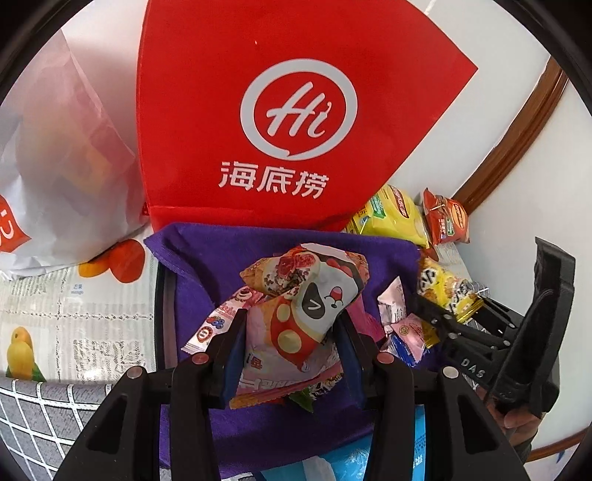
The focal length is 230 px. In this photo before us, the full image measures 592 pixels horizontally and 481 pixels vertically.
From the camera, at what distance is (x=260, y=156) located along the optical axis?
0.16m

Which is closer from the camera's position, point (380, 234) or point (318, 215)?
point (318, 215)

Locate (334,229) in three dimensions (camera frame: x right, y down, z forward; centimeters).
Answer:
(5.0, -3.3, 26.2)

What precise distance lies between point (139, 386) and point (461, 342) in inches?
7.17

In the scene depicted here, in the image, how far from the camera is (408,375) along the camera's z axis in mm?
63

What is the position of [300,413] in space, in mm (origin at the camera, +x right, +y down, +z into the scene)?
(7, 135, 164)

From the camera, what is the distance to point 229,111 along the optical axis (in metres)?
0.12

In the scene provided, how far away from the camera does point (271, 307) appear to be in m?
0.10

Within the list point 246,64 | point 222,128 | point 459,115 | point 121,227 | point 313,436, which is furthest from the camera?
point 459,115

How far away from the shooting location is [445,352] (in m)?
0.12

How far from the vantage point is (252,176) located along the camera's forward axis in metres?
0.18

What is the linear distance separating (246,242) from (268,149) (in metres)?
0.10

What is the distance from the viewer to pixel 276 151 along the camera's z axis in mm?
161

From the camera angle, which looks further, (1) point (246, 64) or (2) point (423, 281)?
(2) point (423, 281)

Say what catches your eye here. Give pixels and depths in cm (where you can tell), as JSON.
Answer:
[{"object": "purple cloth-lined container", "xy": [207, 252], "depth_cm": 20.7}, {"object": "white plastic bag", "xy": [56, 148]}]

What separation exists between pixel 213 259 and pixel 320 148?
14.0 cm

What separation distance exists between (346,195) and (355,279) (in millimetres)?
134

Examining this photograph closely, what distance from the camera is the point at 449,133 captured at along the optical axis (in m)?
0.32
